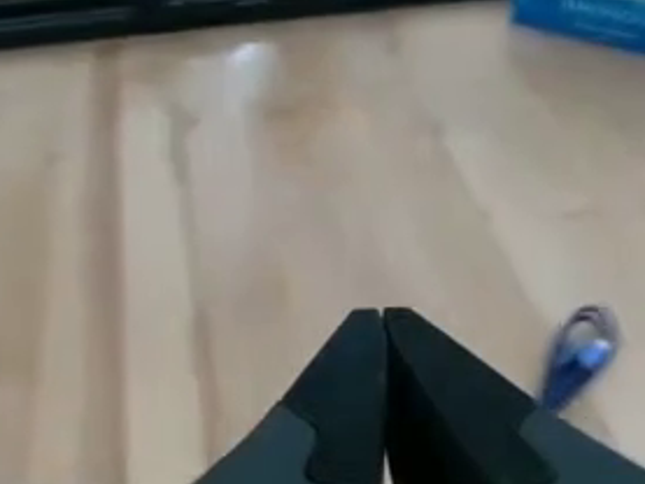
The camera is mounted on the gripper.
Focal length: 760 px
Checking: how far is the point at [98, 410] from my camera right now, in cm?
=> Roughly 38 centimetres from the viewpoint.
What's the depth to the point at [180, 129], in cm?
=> 56 centimetres or so.
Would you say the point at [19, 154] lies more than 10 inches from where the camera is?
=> Yes.
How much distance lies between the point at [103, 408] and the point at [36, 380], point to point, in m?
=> That's roughly 0.04 metres.
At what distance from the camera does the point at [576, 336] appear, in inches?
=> The camera is 17 inches from the point at [576, 336].
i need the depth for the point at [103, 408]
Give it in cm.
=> The depth is 39 centimetres.
